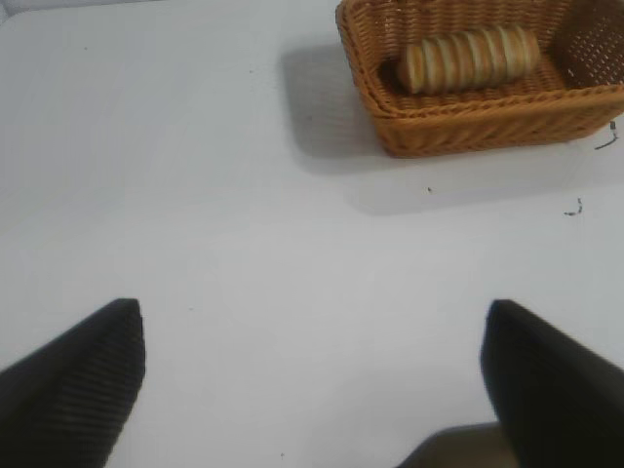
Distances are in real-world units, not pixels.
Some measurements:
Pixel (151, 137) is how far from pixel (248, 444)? Around 28.6 centimetres.
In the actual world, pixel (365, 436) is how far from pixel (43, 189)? Around 33.1 centimetres.
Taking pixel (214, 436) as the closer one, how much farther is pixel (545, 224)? Around 9.2 centimetres.
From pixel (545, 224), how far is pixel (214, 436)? Around 29.2 centimetres.
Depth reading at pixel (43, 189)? Around 43.2 centimetres.
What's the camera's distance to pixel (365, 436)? Around 31.0 centimetres.
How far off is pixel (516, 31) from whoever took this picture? Around 46.6 centimetres.
